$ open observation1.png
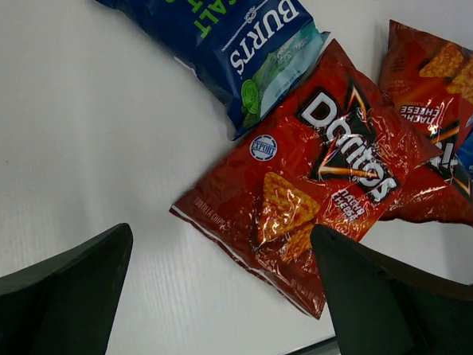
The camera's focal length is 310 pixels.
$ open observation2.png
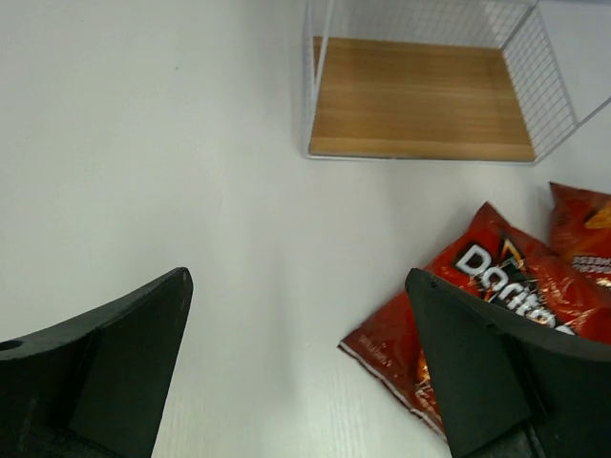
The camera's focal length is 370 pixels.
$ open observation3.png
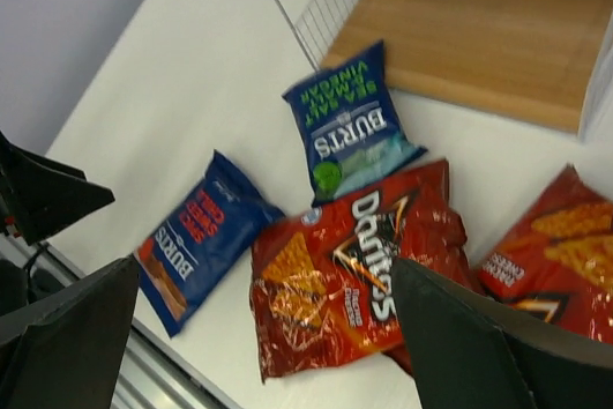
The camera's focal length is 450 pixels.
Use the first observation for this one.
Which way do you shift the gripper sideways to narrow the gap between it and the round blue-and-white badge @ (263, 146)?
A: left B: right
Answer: B
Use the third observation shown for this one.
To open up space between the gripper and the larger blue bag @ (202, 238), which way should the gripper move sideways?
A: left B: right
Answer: B
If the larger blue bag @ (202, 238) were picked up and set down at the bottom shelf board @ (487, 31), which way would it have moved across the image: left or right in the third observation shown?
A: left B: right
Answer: B
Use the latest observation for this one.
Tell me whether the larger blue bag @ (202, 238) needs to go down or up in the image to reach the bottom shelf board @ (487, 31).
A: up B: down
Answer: A
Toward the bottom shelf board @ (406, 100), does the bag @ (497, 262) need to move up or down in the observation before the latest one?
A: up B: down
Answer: A
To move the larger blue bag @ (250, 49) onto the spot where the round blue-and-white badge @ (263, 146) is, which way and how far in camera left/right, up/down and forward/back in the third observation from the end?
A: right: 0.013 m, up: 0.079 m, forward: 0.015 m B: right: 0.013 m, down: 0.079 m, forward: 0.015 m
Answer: B
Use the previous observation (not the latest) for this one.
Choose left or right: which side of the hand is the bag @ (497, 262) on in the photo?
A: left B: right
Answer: B
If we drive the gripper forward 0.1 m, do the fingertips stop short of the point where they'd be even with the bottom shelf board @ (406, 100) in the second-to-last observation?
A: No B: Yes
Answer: B
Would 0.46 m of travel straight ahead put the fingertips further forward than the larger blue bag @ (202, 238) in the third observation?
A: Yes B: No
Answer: A
